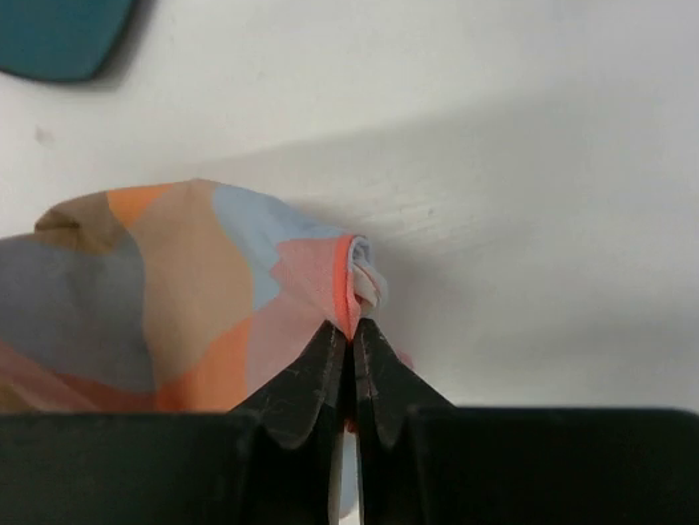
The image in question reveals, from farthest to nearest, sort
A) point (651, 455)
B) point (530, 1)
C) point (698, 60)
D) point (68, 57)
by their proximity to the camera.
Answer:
point (68, 57) → point (530, 1) → point (698, 60) → point (651, 455)

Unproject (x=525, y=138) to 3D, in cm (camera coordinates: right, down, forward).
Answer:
(11.3, -8.0, 33.5)

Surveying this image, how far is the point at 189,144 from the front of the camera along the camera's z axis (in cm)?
39.7

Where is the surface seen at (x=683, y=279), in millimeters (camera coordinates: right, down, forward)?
(200, 10, 310)

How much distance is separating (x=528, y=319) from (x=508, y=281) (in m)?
0.03

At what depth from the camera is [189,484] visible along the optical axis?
31 mm

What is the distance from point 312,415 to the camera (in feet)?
0.26

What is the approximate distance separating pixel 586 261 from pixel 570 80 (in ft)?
0.38

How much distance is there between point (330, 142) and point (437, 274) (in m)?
0.12

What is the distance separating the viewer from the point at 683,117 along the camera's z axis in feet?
1.02

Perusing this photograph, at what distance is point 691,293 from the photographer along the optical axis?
0.31m

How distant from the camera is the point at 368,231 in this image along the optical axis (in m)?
0.36

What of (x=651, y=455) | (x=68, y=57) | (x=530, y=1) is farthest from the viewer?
(x=68, y=57)

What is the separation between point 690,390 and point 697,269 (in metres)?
0.07

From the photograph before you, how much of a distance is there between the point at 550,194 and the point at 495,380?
0.12 m

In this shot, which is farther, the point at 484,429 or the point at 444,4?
the point at 444,4

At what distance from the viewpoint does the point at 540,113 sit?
1.094 feet

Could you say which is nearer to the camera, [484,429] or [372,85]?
[484,429]

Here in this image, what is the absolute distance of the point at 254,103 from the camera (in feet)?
1.26

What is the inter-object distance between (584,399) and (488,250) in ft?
0.36

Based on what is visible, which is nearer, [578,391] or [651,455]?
[651,455]

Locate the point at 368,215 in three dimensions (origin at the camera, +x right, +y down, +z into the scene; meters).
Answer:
(0.013, -0.032, 0.360)

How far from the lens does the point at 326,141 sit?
0.37 meters
